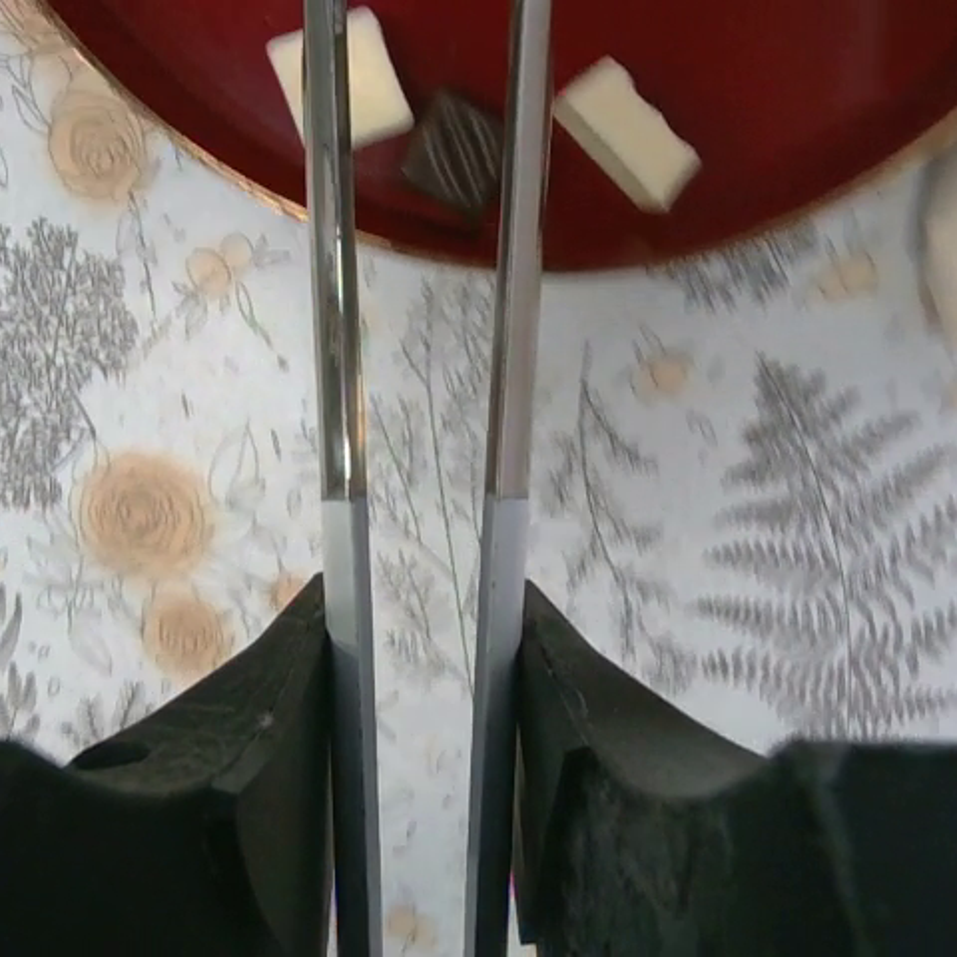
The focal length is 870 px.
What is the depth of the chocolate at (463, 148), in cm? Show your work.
Physical size ≈ 2.4 cm
Opposite edges: (437, 200), (482, 111)
Apparent size = √((482 - 437)² + (200 - 111)²) = 100 px
Distance from the camera = focal length · physical size / apparent size = 870 · 2.4 / 100 = 20.9 cm
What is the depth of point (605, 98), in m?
0.208
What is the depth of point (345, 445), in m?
0.113
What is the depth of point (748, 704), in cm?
29.0
